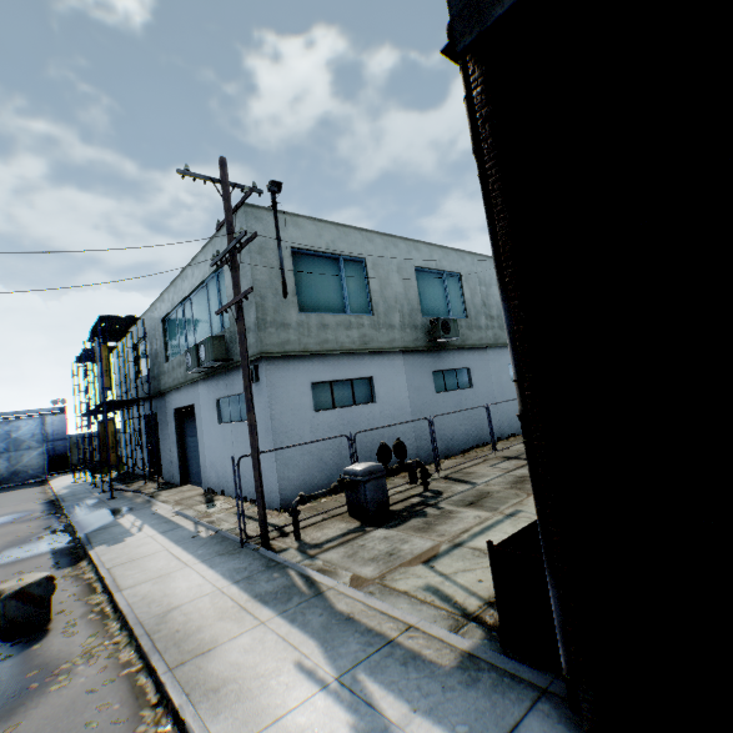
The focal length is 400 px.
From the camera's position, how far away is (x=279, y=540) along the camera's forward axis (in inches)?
390

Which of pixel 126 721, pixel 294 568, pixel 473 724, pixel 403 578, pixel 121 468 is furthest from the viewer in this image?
pixel 121 468

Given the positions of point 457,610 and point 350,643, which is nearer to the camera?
point 350,643

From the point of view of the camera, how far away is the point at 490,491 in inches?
465

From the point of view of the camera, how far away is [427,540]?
868 cm

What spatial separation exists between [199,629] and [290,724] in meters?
2.76

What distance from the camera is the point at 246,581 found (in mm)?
7745

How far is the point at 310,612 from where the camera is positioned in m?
6.30

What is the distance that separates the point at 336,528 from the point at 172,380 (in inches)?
537

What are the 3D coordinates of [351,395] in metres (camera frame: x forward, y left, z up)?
(15.04, 0.58, -1.07)

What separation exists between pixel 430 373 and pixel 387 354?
2.64m

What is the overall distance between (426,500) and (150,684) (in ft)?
26.2

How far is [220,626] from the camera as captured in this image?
6.22m

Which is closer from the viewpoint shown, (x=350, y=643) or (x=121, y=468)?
(x=350, y=643)

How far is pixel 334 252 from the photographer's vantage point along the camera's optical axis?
15102 mm

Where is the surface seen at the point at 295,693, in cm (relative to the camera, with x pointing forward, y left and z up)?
(457, 81, -371)

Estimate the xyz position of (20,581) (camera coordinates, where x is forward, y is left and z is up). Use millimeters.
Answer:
(7409, 6533, -4049)

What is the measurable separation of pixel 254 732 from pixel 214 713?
63 cm

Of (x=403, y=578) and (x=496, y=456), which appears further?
(x=496, y=456)

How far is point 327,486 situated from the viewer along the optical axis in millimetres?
13598

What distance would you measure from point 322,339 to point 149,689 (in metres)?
10.5

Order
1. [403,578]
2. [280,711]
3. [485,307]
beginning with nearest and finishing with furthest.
[280,711], [403,578], [485,307]

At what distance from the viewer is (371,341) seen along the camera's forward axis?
51.4 feet
